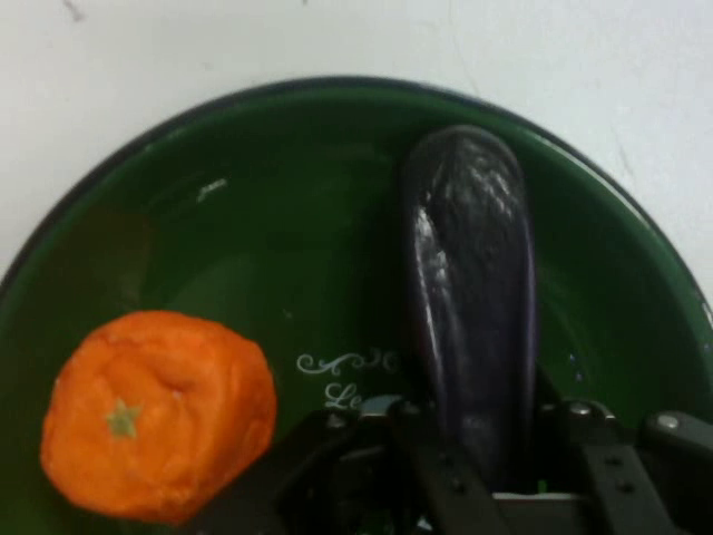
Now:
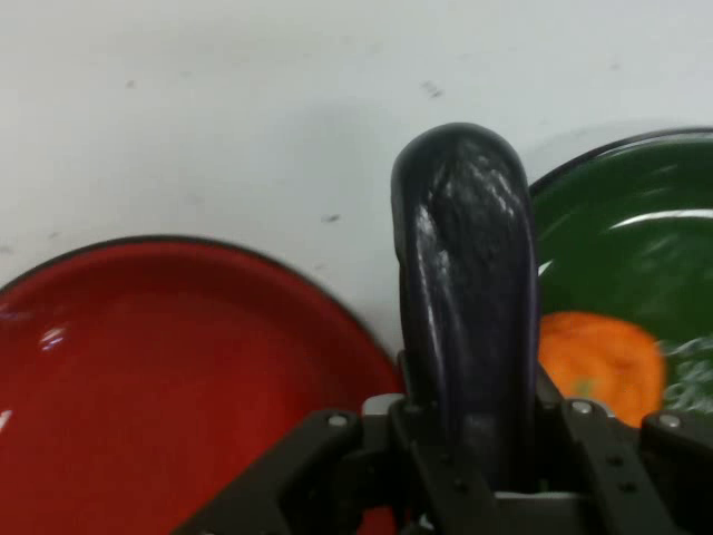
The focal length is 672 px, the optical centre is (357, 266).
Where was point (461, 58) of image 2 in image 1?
out of view
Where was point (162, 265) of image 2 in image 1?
out of view
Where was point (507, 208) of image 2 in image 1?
moved
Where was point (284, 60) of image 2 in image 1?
out of view
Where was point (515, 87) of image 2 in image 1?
[172, 24]
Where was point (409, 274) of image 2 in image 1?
moved
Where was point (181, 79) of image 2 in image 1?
out of view
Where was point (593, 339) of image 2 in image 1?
[163, 360]
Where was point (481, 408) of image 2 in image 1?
moved
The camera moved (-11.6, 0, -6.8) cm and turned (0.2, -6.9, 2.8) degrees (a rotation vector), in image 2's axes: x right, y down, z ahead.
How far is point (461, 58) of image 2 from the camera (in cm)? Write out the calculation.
Match in image 1: out of view, so can't triangulate
Depth by eye ~ 32.8 cm
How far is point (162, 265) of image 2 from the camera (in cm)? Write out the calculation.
Match in image 1: out of view, so can't triangulate
Depth by eye ~ 29.8 cm
